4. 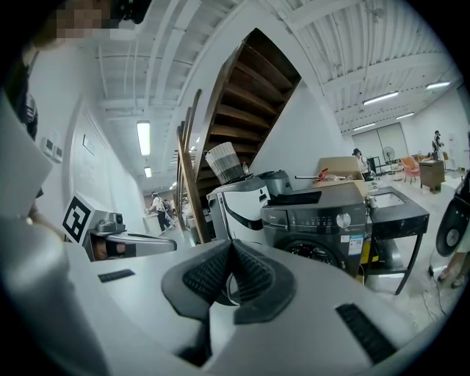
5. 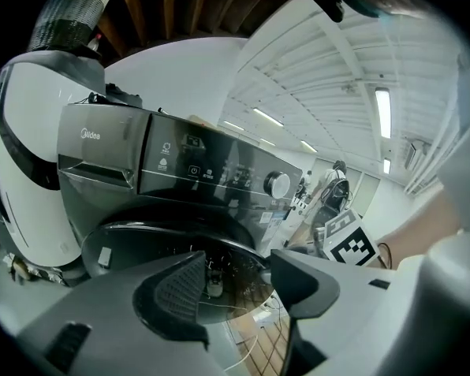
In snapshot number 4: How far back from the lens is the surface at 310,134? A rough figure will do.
1.5 metres
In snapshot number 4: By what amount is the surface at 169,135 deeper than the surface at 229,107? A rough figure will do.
0.8 metres
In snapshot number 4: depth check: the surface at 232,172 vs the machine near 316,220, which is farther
The surface at 232,172
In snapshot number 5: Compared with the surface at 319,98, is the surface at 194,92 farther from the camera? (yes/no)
No
